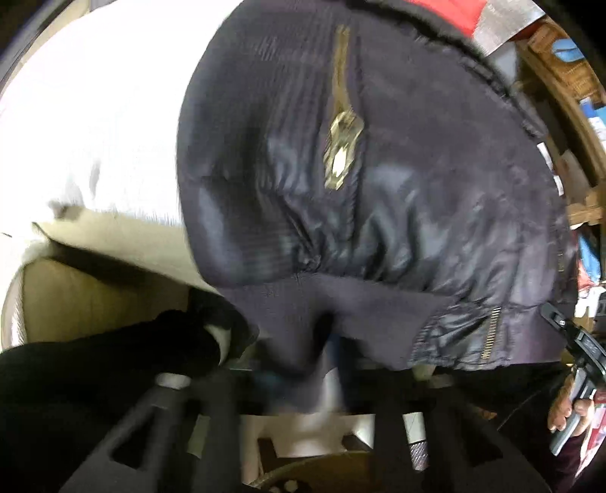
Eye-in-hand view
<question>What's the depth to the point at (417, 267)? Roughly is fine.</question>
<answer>Around 5 inches.</answer>
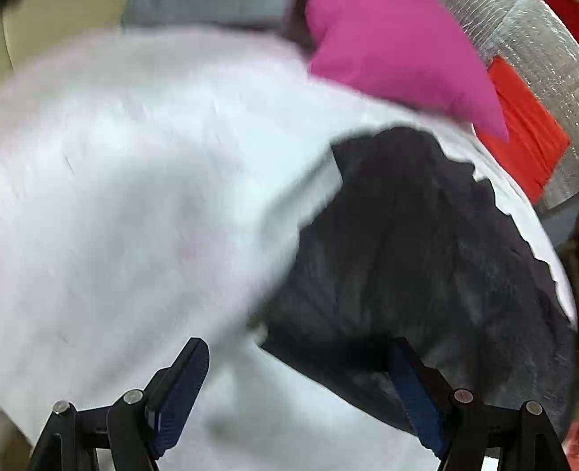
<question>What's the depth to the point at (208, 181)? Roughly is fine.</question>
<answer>Around 7 inches.</answer>
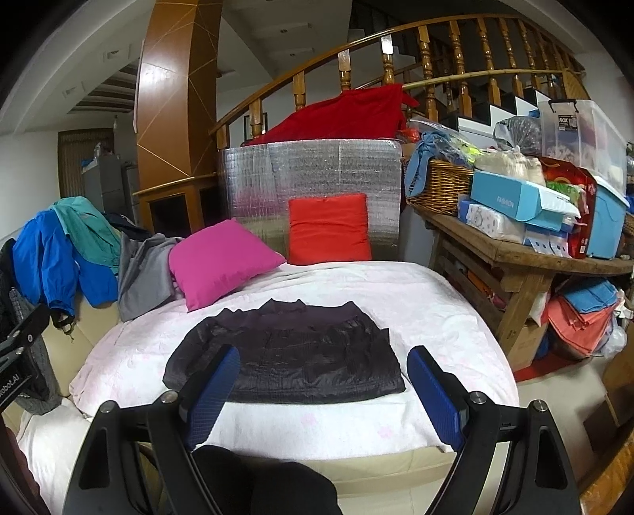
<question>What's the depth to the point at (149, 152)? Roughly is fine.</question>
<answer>Around 37 inches.</answer>
